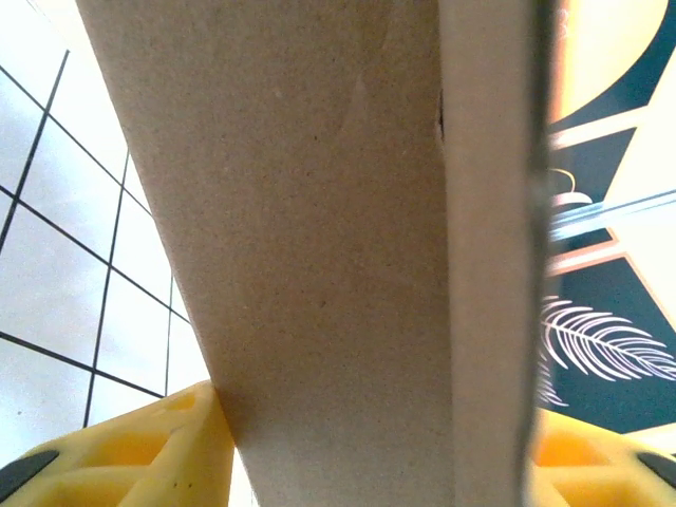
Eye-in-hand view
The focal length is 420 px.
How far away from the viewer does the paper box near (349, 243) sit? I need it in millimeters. The depth is 60 millimeters.
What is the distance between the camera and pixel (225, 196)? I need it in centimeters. Close to 6.2 centimeters.
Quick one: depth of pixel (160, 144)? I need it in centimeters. 6.1 centimeters.
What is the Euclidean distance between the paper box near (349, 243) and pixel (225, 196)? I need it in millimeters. About 20 millimeters.
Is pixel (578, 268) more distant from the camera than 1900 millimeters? No.
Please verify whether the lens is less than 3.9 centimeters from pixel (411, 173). No.
